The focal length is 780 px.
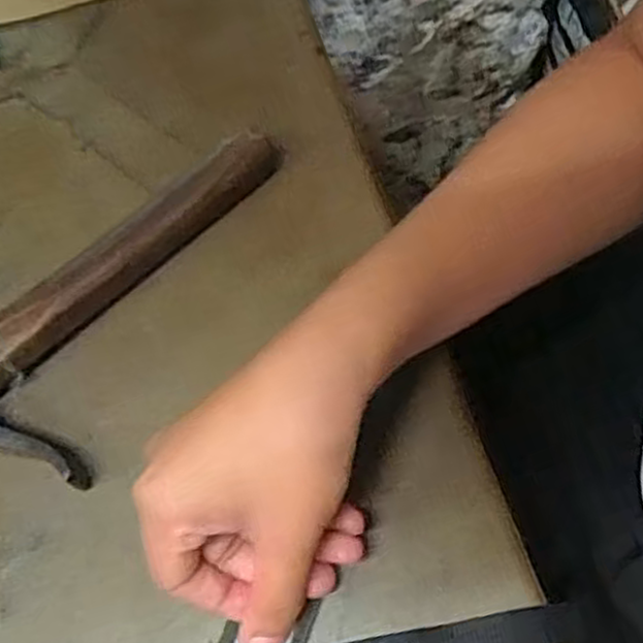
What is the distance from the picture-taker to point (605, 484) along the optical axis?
1.531 feet

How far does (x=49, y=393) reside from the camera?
0.346 metres

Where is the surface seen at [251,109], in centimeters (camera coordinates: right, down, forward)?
(-3.3, -10.5, 40.6)

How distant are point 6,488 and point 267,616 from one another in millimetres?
128

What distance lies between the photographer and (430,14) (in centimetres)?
56.4

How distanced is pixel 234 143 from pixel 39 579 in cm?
20.4

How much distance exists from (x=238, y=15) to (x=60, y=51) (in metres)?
0.095

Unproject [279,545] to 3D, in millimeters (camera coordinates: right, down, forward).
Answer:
(-13, 76, 260)

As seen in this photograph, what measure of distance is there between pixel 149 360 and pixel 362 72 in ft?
1.129

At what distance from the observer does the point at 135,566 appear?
1.011ft

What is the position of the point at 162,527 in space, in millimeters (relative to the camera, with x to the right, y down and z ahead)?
(-52, 70, 263)

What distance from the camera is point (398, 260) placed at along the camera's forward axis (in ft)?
0.895

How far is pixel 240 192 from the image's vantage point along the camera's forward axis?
1.218 ft

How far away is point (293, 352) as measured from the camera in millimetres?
259

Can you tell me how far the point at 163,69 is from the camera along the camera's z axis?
420 mm

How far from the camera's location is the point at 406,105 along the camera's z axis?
644 millimetres

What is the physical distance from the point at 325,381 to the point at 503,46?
45.2 centimetres

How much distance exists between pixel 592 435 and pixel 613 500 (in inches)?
1.69
